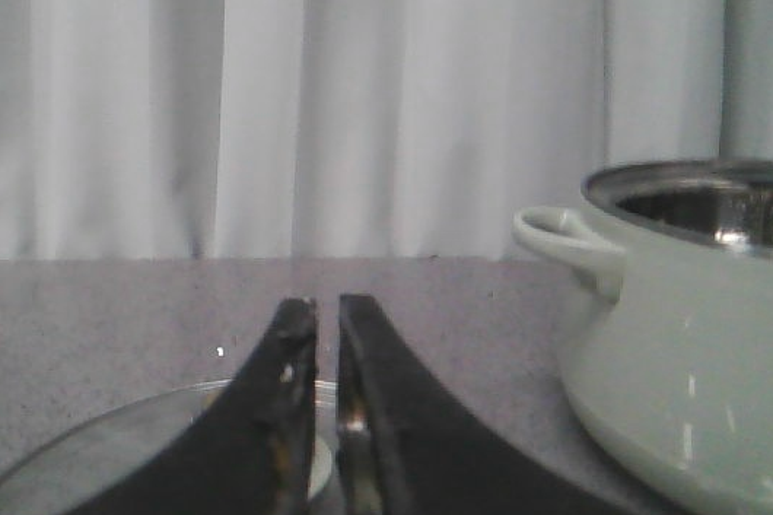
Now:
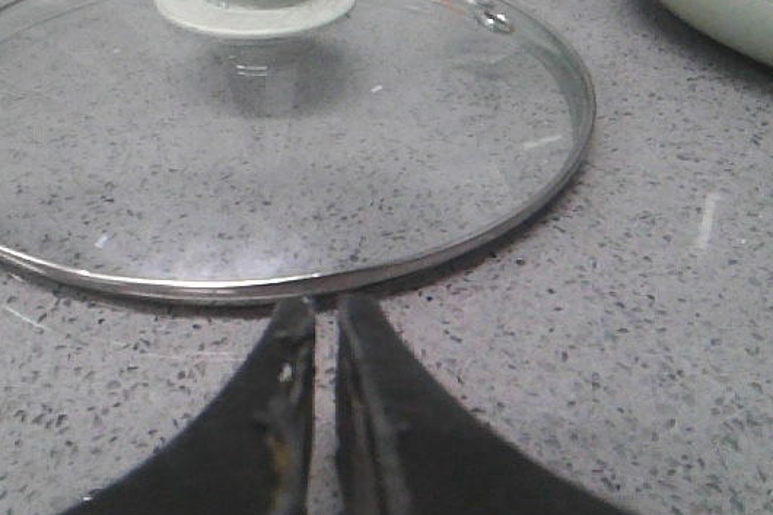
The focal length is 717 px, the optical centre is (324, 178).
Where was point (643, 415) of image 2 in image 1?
out of view
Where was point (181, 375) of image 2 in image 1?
out of view
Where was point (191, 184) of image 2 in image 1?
out of view
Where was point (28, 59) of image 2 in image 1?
hidden
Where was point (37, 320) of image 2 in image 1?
out of view
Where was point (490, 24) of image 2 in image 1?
hidden
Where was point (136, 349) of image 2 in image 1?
out of view
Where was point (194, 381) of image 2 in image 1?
out of view
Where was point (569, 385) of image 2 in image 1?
out of view
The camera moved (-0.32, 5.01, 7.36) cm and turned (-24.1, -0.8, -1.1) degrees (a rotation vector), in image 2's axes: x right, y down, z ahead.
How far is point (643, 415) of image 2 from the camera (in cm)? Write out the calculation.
In image 1: out of view, so can't triangulate
Depth ~ 16.0 cm
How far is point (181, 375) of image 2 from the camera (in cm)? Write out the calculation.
In image 1: out of view, so can't triangulate
Depth ~ 16.8 cm
